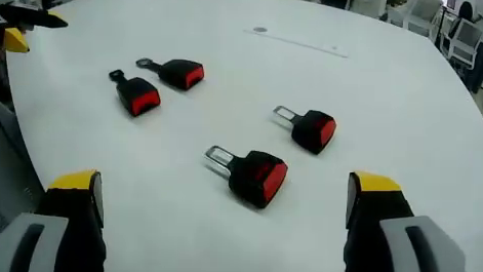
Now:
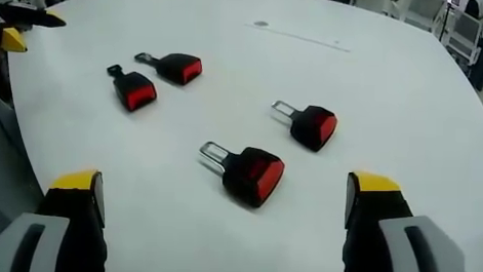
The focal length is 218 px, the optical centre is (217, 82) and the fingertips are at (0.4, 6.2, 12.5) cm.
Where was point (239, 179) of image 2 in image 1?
[245, 181]
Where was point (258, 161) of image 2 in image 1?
[263, 164]
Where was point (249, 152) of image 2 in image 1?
[254, 155]
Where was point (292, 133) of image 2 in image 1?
[293, 137]
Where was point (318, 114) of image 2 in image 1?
[318, 118]
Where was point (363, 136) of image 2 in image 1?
[361, 139]
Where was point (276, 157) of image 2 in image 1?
[280, 160]
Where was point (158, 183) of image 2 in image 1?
[163, 186]
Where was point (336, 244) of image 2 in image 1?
[337, 245]
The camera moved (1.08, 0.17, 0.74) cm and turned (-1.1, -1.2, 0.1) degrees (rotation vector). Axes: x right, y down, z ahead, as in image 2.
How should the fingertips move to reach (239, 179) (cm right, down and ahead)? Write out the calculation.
Match in image 1: (245, 181)
Lens distortion: small
Without the rotation = (245, 181) rotated by (1.1, 1.2, -0.1) degrees = (250, 176)
Parallax in x = 250 − 239 = 11 px
Pixels from centre = 250 − 217 = 33 px
Depth = (focal length × move right − pixels from centre × move ahead) ÷ parallax = (218 × 1.08 − 33 × 0.74) ÷ 11 = (235.44 − 24.42) ÷ 11 = 211.02 ÷ 11 = 19.2 cm
Right of the camera ≈ 2.1 cm
Down from the camera ≈ 9.2 cm
From the fingertips = (right, down, depth) − fingertips = (2.1, 9.2, 19.2) − (0.4, 6.2, 12.5) = (1.7, 3.0, 6.7) cm
Would closing now pinch that exact spot? no
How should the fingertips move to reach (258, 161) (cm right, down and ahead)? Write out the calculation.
Match in image 1: (263, 164)
Lens distortion: small
Without the rotation = (263, 164) rotated by (1.1, 1.2, -0.1) degrees = (268, 160)
Parallax in x = 268 − 258 = 10 px
Pixels from centre = 268 − 217 = 51 px
Depth = (focal length × move right − pixels from centre × move ahead) ÷ parallax = (218 × 1.08 − 51 × 0.74) ÷ 10 = (235.44 − 37.74) ÷ 10 = 197.7 ÷ 10 = 19.8 cm
Right of the camera ≈ 4.0 cm
Down from the camera ≈ 7.6 cm
From the fingertips = (right, down, depth) − fingertips = (4.0, 7.6, 19.8) − (0.4, 6.2, 12.5) = (3.6, 1.4, 7.3) cm
Would closing now pinch that exact spot? no
